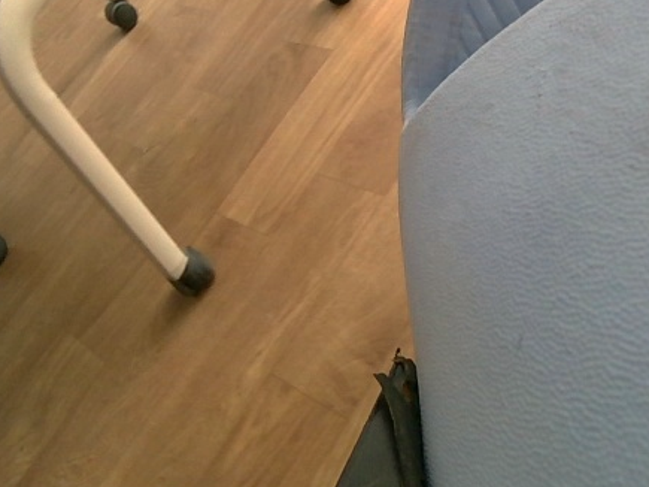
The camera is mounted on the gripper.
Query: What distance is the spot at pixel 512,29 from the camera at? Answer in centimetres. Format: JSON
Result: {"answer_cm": 7.1}
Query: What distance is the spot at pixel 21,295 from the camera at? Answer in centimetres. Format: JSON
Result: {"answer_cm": 93.2}
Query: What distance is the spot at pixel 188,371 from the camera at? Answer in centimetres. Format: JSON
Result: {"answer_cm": 71.5}
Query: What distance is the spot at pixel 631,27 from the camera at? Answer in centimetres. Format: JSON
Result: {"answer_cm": 6.0}
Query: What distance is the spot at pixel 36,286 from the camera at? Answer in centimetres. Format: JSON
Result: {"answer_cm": 92.6}
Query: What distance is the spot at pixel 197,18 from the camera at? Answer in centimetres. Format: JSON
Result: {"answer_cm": 113.3}
